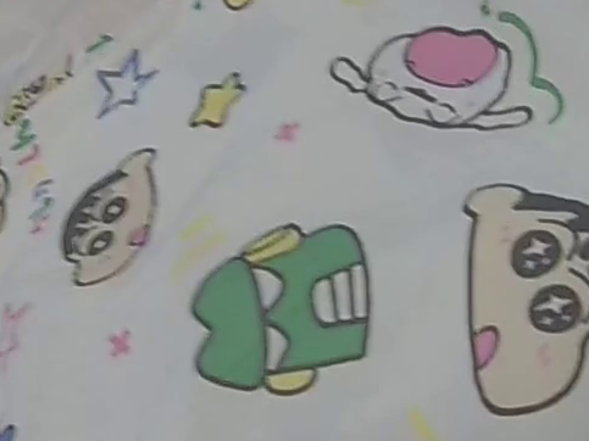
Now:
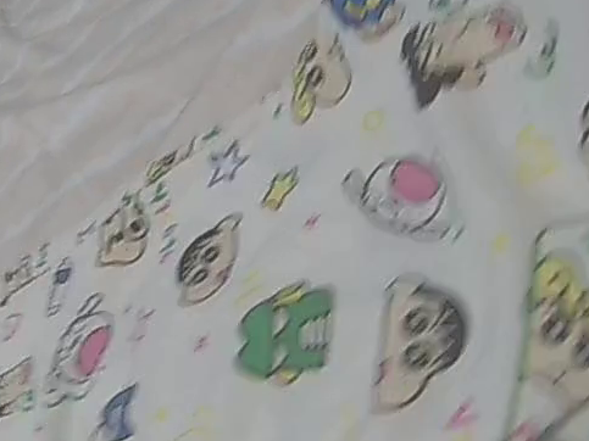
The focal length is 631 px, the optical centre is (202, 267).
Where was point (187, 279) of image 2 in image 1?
[79, 250]
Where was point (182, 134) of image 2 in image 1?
[52, 57]
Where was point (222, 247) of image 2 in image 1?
[132, 196]
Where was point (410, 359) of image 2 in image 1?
[545, 316]
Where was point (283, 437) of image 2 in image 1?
out of view
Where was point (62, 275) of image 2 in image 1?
out of view
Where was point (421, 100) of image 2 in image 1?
out of view
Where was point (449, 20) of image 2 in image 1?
out of view
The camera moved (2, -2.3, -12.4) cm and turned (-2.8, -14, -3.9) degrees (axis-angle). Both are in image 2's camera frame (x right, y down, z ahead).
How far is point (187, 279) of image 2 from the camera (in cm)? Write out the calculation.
Same point in image 1: (79, 250)
Lens distortion: small
Corrected for the turn = (79, 250) rotated by (2.8, 14, 3.9) degrees = (237, 216)
Shift in y = 216 - 279 = -63 px
Pixels from centre = 216 - 267 = -51 px
Depth = (focal length × move down - pixels from centre × move ahead) / shift = (631 × (-2.3) - (-51) × (-12.4)) / (-63) = (-1451.3 - 632.4) / (-63) = -2083.7 / (-63) = 33.1 cm
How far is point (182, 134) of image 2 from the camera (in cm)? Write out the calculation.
Same point in image 1: (52, 57)
Lens distortion: too large to triangulate
Estimated depth ≈ 39.7 cm
